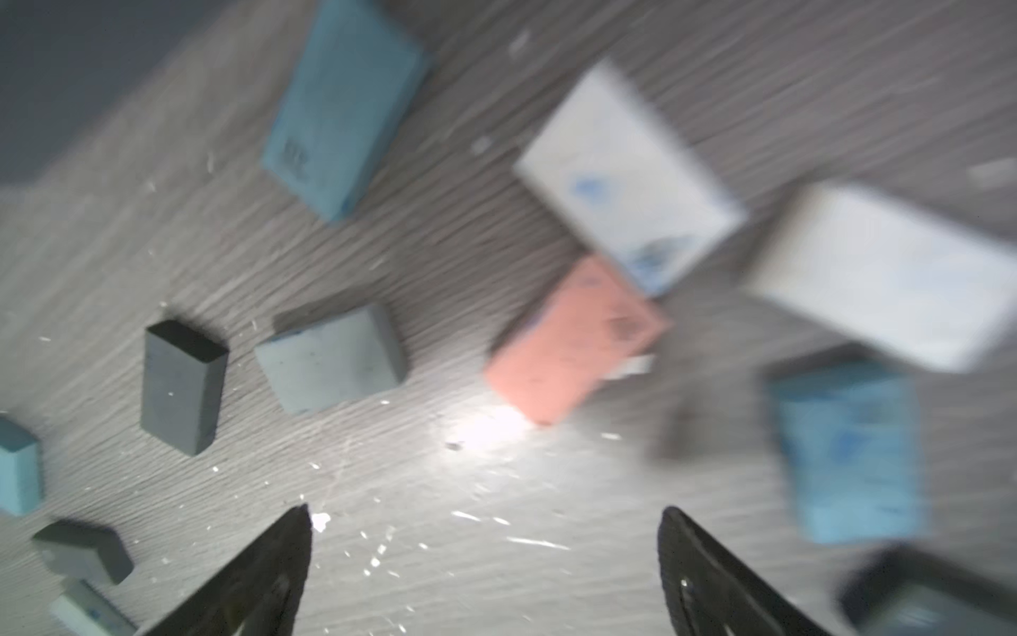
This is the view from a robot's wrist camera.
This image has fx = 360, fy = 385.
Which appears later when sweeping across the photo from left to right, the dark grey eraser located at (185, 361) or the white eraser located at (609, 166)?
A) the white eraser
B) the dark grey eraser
A)
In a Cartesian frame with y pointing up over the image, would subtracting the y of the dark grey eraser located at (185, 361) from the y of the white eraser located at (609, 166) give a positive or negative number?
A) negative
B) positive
B)
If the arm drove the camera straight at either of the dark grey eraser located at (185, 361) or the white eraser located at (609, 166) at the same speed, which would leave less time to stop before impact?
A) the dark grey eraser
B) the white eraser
B)
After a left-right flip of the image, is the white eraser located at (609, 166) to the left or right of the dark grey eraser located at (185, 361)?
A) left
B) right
A)
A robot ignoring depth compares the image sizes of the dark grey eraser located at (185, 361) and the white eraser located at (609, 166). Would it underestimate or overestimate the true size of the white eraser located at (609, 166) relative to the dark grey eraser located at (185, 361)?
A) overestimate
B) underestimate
A)
